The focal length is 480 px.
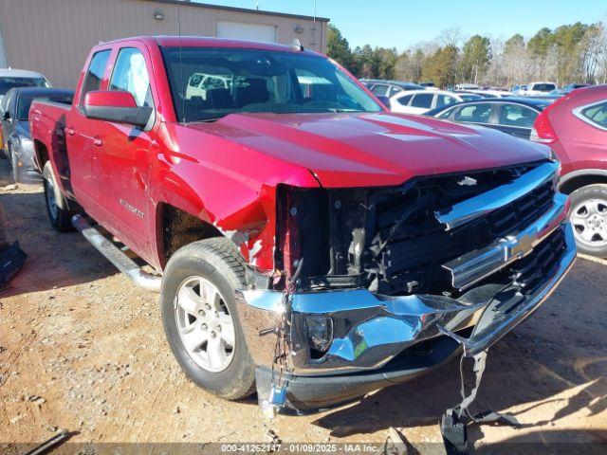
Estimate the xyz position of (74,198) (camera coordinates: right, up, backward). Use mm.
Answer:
(-2287, 289, -4812)

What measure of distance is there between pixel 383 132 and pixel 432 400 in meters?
1.56

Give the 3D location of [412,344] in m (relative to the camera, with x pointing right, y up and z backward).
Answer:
(0.46, -0.50, -2.05)

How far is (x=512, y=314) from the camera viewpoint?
2.37 meters

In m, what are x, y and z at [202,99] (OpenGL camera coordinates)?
(-0.65, 0.83, -3.11)

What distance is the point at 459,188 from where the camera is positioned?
234 centimetres

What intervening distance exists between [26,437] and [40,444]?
12 cm

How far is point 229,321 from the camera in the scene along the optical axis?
247cm

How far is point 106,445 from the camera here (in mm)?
2447

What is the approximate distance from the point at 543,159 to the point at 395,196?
110 centimetres

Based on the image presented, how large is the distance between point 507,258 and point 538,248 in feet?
1.91

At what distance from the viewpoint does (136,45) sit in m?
3.48

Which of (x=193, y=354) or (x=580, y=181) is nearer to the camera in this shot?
(x=193, y=354)

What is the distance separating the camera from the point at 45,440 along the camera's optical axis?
2484 millimetres

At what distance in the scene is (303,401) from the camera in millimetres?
2059

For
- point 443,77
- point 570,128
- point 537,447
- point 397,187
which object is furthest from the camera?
point 443,77

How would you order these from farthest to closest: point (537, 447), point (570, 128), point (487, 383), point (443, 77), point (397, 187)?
point (443, 77)
point (570, 128)
point (487, 383)
point (537, 447)
point (397, 187)

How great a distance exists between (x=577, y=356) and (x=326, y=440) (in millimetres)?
1913

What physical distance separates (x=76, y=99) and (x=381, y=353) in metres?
3.91

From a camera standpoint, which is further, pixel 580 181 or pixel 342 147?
pixel 580 181

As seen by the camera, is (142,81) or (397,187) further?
(142,81)

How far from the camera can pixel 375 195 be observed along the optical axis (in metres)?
2.09

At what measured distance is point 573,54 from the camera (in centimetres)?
4831
